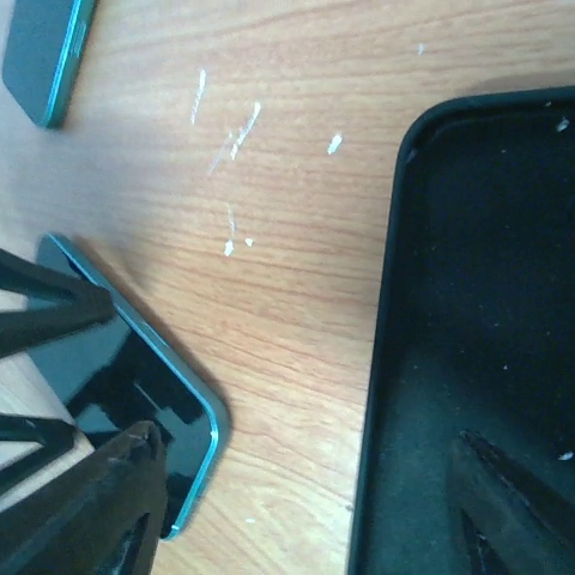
> Please report the left/right offset of the black phone case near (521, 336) from the gripper. I need it in inches.
The side offset from the fingertips to the black phone case works out to 1.9 inches to the right.
> By how much should the gripper move forward to bring its tips level with the black phone case? I need it in inches.
Projected onto the approach axis, the distance from the fingertips to the black phone case comes to 0.8 inches.
